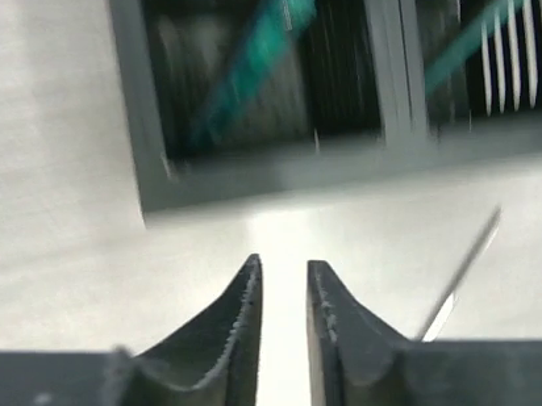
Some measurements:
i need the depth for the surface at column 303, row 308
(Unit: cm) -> Roughly 31.5 centimeters
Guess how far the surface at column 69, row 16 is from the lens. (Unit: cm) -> Roughly 28.6 centimeters
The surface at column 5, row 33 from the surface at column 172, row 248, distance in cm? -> Roughly 14.7 centimeters
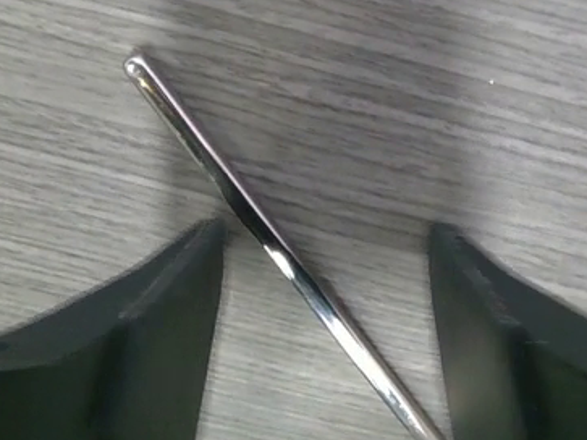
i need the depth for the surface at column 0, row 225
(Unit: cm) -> Roughly 15.8 centimeters
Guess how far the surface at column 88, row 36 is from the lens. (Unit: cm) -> Roughly 13.8 centimeters
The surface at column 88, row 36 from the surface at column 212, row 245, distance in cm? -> Roughly 5.3 centimeters
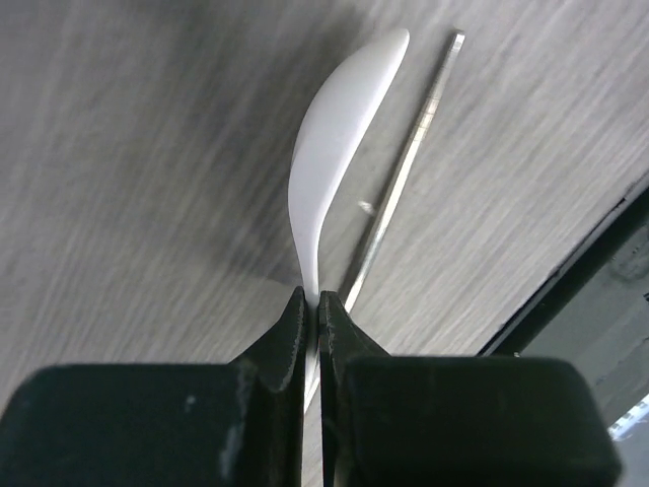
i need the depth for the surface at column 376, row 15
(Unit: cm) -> Roughly 11.8 centimeters
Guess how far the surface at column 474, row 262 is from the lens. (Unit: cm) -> Roughly 17.0 centimeters
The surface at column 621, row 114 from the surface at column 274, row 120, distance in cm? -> Roughly 13.1 centimeters
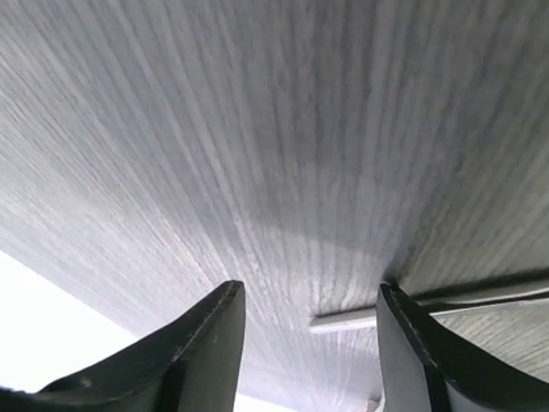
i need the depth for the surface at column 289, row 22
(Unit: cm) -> Roughly 6.7 centimeters
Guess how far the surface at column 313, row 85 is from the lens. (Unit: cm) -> Roughly 7.7 centimeters
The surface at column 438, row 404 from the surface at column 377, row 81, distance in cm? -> Roughly 4.8 centimeters
